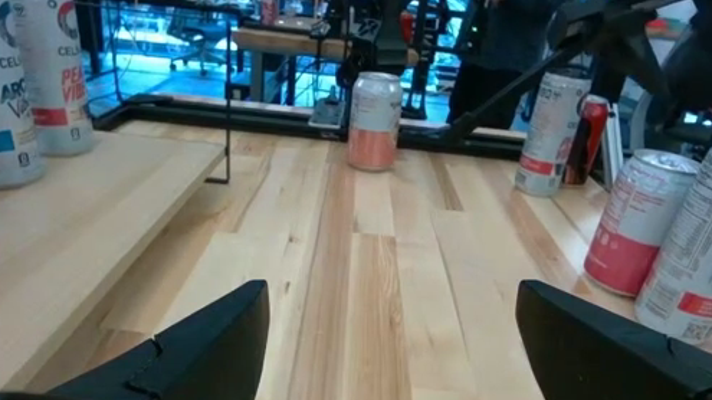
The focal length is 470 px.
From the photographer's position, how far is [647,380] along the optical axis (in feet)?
0.215

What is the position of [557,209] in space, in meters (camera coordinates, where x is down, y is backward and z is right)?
(0.012, -0.573, 0.247)

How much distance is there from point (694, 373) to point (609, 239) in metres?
0.379

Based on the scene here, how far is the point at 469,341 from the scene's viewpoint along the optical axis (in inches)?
13.20

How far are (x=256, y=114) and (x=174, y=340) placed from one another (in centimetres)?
70.7

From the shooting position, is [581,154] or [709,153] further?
[581,154]

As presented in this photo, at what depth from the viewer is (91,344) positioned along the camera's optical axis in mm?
292

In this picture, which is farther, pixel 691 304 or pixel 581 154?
pixel 581 154

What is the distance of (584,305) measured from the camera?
0.293 ft

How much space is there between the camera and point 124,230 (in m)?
0.341

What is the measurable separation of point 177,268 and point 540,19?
61.03 inches

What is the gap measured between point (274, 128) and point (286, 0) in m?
1.816

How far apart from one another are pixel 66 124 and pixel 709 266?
0.542 meters

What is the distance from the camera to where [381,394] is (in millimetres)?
282

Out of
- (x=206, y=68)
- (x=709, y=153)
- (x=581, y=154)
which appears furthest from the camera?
(x=206, y=68)

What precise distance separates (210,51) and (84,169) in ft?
11.035

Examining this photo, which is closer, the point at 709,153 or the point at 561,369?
the point at 561,369

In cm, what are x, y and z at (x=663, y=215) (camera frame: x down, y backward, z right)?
(1.2, -36.4, 24.1)

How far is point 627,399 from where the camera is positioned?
0.229 ft

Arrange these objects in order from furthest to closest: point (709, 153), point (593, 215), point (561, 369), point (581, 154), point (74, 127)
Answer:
point (581, 154)
point (593, 215)
point (74, 127)
point (709, 153)
point (561, 369)

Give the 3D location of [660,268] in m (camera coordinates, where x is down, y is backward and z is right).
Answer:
(0.053, -0.356, 0.234)

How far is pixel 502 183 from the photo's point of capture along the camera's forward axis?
25.00 inches

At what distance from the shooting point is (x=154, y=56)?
3542 mm
